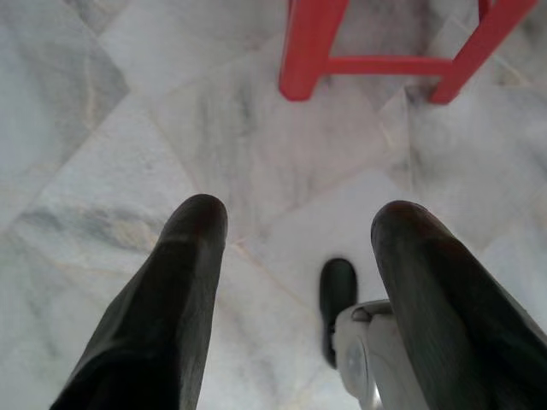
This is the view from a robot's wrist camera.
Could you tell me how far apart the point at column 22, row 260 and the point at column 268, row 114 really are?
21.7 inches.
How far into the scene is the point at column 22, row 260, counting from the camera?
26.2 inches.
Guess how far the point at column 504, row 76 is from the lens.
26.9 inches.
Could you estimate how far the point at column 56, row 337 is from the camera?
25.6 inches.
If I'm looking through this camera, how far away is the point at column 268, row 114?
26.7 inches.
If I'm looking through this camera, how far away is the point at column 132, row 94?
27.1 inches.
